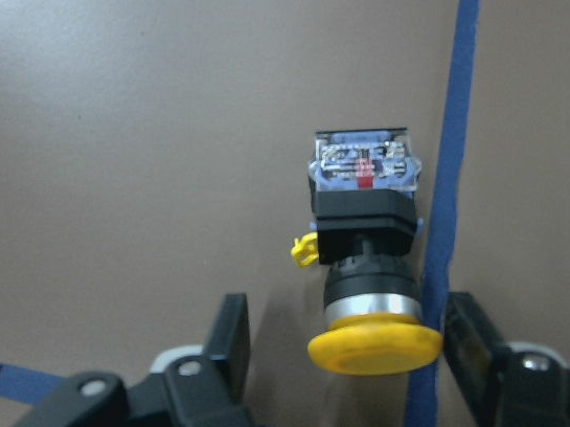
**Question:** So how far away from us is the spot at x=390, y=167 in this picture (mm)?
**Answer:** It's roughly 156 mm from the lens.

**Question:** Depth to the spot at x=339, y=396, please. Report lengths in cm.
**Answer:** Roughly 15.8 cm from the viewpoint.

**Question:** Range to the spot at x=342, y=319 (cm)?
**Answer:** Somewhere near 13.7 cm.

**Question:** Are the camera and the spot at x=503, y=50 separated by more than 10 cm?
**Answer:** Yes.

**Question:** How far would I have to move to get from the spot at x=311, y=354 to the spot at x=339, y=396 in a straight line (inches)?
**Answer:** Approximately 1.1 in.

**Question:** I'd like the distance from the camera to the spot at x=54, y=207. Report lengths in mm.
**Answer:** About 199 mm.

